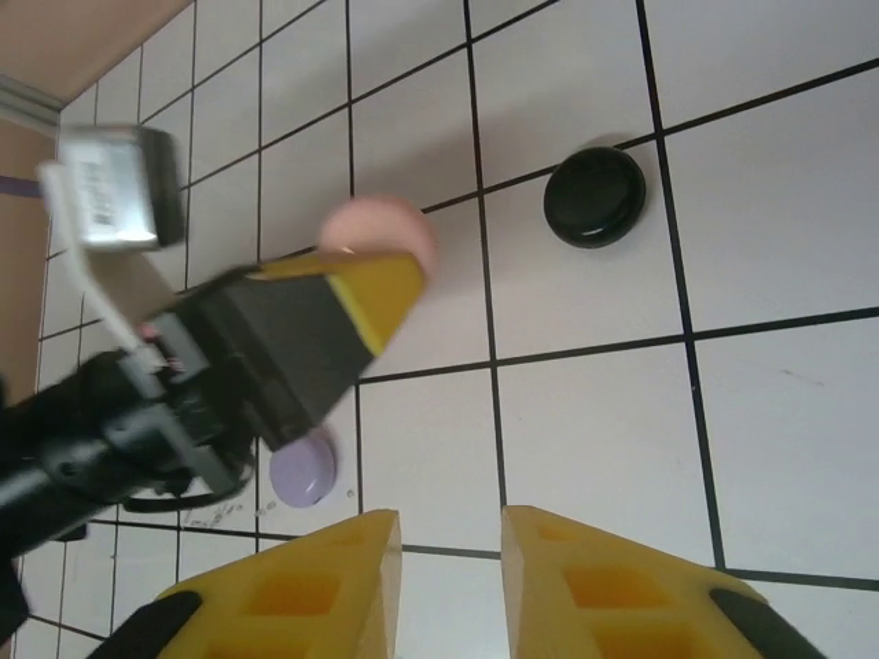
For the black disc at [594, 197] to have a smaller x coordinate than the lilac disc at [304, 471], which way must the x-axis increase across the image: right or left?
left
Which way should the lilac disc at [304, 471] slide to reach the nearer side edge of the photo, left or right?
left
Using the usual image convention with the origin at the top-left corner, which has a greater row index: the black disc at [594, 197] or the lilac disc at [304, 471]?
the lilac disc
